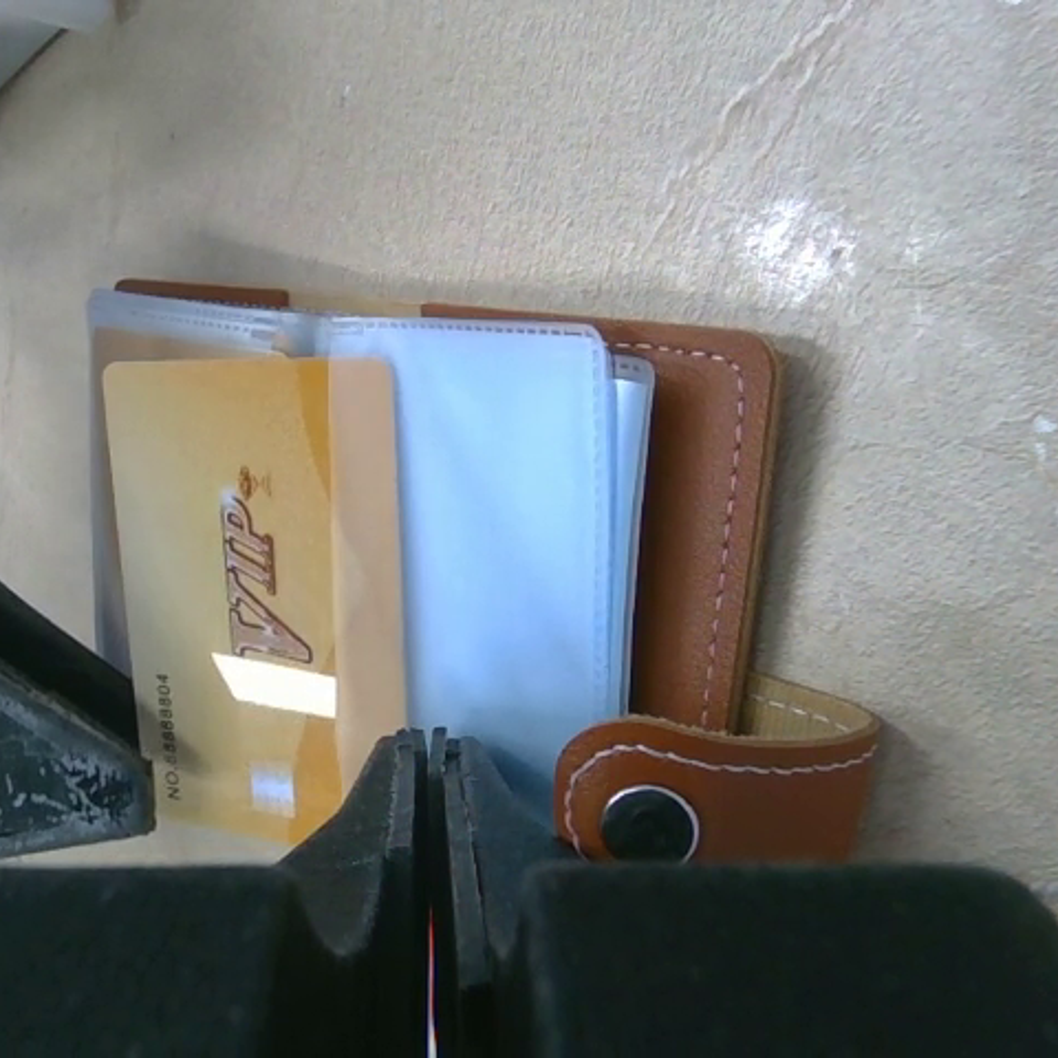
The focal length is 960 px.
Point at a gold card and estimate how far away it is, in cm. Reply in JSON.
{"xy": [252, 441], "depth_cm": 15.9}
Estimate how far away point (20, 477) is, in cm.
29.0
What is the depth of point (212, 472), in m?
0.165
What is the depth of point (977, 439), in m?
0.097
